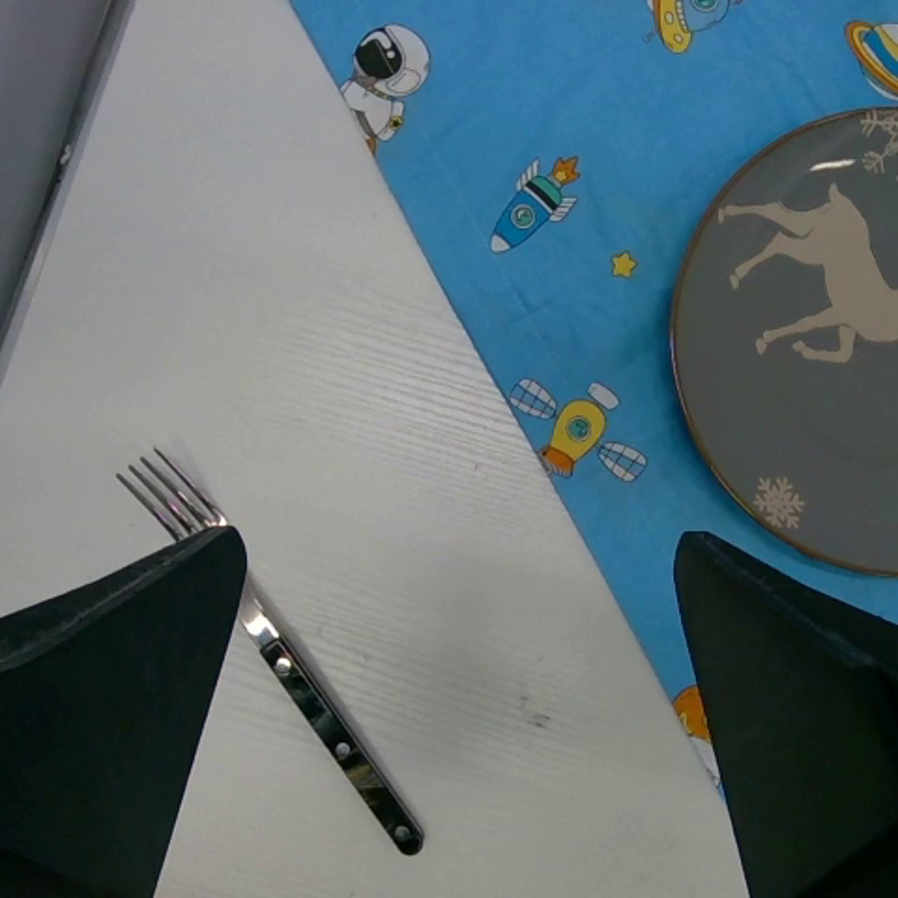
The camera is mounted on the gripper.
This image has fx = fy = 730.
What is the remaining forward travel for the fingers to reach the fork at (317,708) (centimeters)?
3.9 cm.

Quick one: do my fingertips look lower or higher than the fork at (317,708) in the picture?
Higher.

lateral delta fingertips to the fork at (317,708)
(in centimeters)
Left: 7.0 cm.

